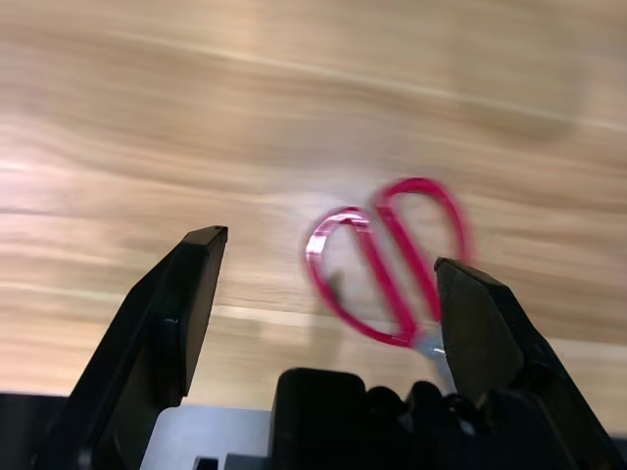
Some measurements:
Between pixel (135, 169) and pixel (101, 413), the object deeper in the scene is pixel (135, 169).
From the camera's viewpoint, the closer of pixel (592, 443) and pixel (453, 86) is pixel (592, 443).
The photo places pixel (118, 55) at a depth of 8.1in.
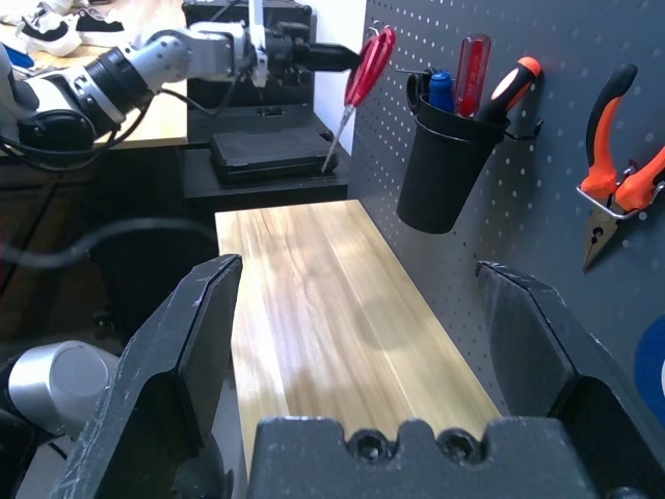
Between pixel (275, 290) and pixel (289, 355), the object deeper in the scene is pixel (275, 290).
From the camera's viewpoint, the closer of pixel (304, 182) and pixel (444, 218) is pixel (444, 218).
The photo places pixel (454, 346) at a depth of 21.7in.
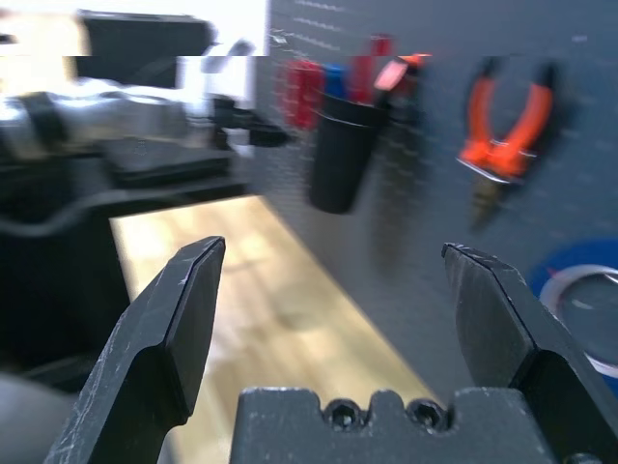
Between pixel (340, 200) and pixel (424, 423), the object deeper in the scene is pixel (340, 200).
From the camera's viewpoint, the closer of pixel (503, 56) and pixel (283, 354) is pixel (503, 56).
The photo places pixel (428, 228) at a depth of 16.4in.
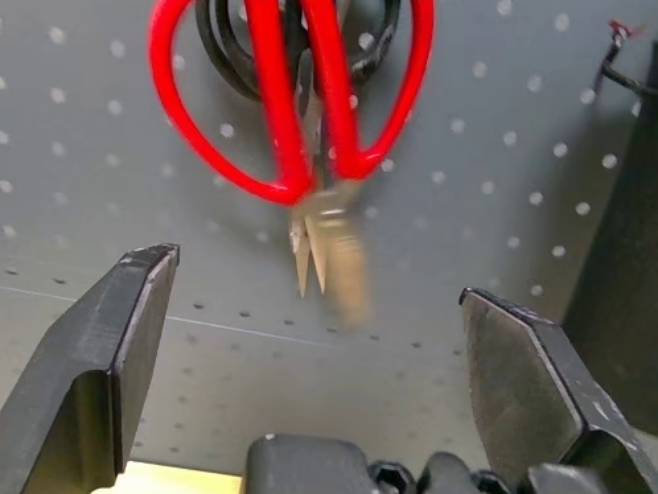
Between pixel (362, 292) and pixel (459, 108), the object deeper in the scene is pixel (362, 292).
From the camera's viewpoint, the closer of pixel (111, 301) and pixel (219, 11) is pixel (111, 301).
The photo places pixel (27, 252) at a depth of 9.8in.
